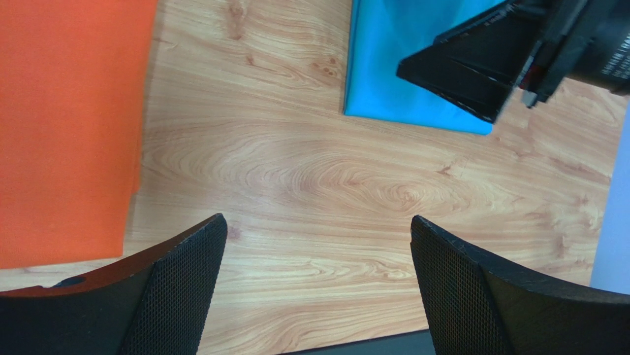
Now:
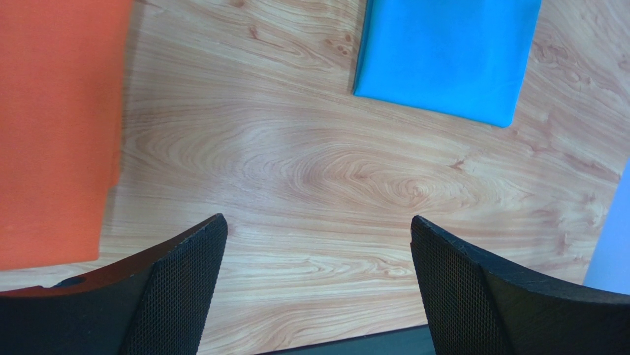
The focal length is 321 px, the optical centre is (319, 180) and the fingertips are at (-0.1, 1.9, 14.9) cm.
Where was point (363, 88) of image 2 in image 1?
[352, 108]
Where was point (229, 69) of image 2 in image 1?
[230, 91]
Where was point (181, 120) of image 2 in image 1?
[191, 136]
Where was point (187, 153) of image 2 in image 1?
[196, 165]
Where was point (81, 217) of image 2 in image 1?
[109, 218]
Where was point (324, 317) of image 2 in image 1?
[329, 320]
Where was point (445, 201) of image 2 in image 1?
[436, 205]
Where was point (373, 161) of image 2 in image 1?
[364, 169]
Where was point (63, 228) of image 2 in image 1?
[94, 227]
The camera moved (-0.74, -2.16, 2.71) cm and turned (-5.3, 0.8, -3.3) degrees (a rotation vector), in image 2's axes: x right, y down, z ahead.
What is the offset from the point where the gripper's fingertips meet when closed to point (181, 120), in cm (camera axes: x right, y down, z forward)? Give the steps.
In image 1: (191, 136)
Lens distortion: small
With the camera's turn undone = (191, 136) rotated by (5.3, -0.8, 3.3) degrees = (187, 97)
Parallax in y = 97 − 120 = -23 px
Pixels from centre = 97 − 180 = -83 px
Depth = (focal length × move down − pixels from centre × move ahead) ÷ parallax = (321 × (-2.16) − (-83) × 2.71) ÷ (-23) = (-693.36 − (-224.93)) ÷ (-23) = -468.43 ÷ (-23) = 20.4 cm
Right of the camera = (x − centre x) × depth ÷ focal length = (181 − 319) × 20.4 ÷ 321 = -8.8 cm
Down from the camera = (y − centre y) × depth ÷ focal length = (120 − 180) × 20.4 ÷ 321 = -3.8 cm
Offset = (right, down, depth) − fingertips = (-8.8, -3.8, 20.4) − (-0.1, 1.9, 14.9) = (-8.7, -5.7, 5.5) cm
Between the fingers? no
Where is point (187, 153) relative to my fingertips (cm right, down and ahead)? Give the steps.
In image 1: (196, 165)
Lens distortion: small
With the camera's turn undone = (196, 165) rotated by (5.3, -0.8, 3.3) degrees = (192, 128)
Parallax in y = 128 − 153 = -25 px
Pixels from centre = 128 − 180 = -52 px
Depth = (focal length × move down − pixels from centre × move ahead) ÷ parallax = (321 × (-2.16) − (-52) × 2.71) ÷ (-25) = (-693.36 − (-140.92)) ÷ (-25) = -552.44 ÷ (-25) = 22.1 cm
Right of the camera = (x − centre x) × depth ÷ focal length = (187 − 319) × 22.1 ÷ 321 = -9.1 cm
Down from the camera = (y − centre y) × depth ÷ focal length = (153 − 180) × 22.1 ÷ 321 = -1.9 cm
Offset = (right, down, depth) − fingertips = (-9.1, -1.9, 22.1) − (-0.1, 1.9, 14.9) = (-9.0, -3.8, 7.2) cm
Between the fingers? no
